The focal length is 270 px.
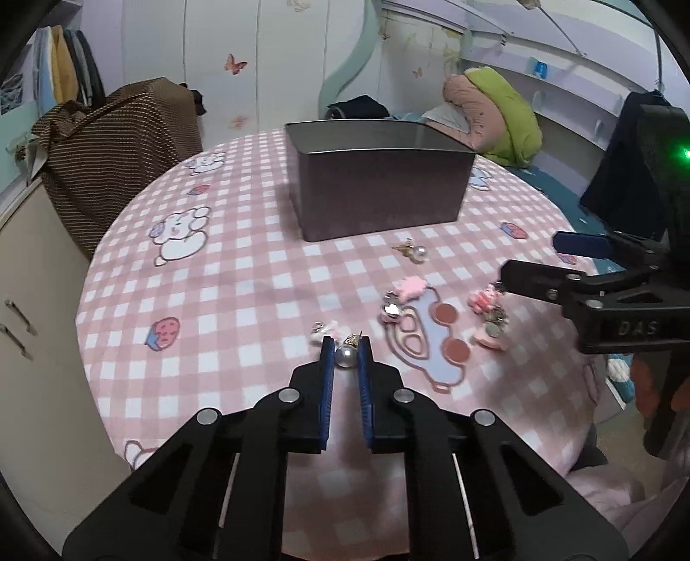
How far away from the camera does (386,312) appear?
14.7cm

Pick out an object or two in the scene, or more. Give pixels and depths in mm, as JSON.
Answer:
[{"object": "pearl earring", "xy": [346, 356], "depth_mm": 125}]

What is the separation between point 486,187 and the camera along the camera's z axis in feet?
0.955

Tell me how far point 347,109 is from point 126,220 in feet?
4.473

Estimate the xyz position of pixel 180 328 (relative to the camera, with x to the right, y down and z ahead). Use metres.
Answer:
(-0.098, 0.030, 0.134)

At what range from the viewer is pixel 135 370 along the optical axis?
0.109 meters

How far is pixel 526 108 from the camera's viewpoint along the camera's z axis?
1031 millimetres

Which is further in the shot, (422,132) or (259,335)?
(422,132)

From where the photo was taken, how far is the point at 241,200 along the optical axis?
236 mm

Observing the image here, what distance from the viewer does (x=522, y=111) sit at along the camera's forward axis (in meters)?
1.026

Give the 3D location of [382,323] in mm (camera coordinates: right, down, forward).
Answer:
(21, 26, 146)

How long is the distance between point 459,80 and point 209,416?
1761 millimetres

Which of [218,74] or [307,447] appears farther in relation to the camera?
[218,74]

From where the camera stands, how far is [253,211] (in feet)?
0.728

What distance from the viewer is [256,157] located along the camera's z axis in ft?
1.047

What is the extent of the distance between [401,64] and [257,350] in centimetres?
194.5

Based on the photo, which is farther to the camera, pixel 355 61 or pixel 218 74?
pixel 355 61

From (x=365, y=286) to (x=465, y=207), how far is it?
0.158 m
